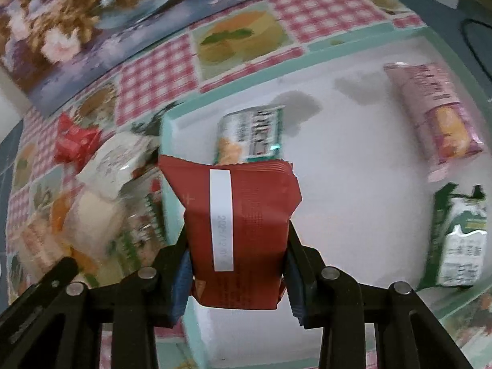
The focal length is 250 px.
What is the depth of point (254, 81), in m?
0.217
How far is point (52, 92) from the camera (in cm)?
36.7
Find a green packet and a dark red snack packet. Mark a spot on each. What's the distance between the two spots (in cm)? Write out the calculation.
Green packet: at (253, 135), depth ≈ 18.7 cm
Dark red snack packet: at (237, 224), depth ≈ 9.0 cm
Gap in the image plane ≈ 4.5 cm
Depth gap = 18.7 - 9.0 = 9.7 cm
Straight-line distance = √(gap in the image plane² + depth gap²) = √(4.5² + 9.7²) = 10.7 cm
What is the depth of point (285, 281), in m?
0.090
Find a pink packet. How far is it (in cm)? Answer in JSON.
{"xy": [434, 127], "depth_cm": 13.6}
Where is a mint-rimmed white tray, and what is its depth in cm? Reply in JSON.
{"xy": [351, 199], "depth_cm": 17.0}
